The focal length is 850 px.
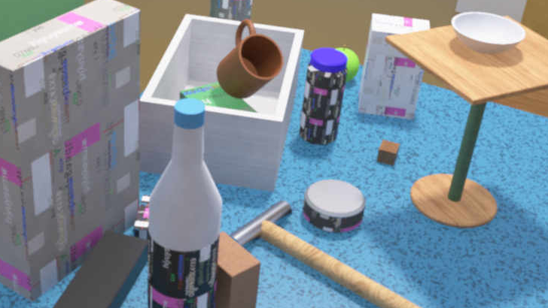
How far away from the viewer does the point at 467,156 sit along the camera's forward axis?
118.8 cm

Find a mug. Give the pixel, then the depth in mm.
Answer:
[254,58], 1298 mm

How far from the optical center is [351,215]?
114.2cm

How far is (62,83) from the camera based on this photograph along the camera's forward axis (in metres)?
0.89

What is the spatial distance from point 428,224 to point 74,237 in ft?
1.61

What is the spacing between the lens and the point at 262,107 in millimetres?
1415

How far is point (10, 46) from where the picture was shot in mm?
863

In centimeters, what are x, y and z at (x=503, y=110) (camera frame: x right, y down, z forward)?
(40.2, -7.7, 149.1)

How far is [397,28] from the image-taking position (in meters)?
1.36

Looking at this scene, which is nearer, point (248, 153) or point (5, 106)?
point (5, 106)

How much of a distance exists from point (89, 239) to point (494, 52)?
56.7 cm

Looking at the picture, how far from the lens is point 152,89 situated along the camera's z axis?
1.20m

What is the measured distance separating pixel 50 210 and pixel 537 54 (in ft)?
2.14

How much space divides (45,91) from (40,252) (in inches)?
8.04

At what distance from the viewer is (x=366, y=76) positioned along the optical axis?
1398 millimetres

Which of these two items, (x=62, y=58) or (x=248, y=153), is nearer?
(x=62, y=58)

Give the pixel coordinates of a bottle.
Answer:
(184, 238)

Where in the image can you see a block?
(99, 287)

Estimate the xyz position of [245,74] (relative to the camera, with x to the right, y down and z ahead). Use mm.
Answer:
(-42, -115, 1219)

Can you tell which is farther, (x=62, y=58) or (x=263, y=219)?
(x=263, y=219)

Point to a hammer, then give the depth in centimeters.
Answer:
(332, 267), 106.2 centimeters
